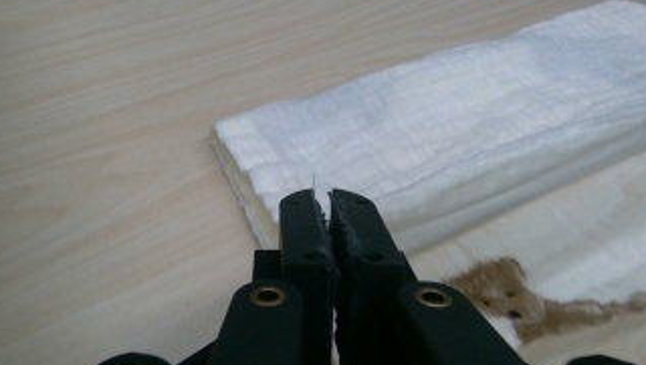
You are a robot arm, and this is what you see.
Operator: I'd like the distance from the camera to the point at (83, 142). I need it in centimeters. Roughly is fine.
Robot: 20 cm.
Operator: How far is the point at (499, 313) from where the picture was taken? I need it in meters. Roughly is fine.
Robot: 0.16 m.
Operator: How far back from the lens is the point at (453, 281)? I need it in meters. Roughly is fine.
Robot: 0.17 m.
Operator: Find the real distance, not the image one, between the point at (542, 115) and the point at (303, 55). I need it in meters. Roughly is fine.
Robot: 0.13 m.
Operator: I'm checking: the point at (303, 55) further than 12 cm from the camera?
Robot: Yes.
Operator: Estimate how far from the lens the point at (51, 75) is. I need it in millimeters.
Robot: 234 mm.
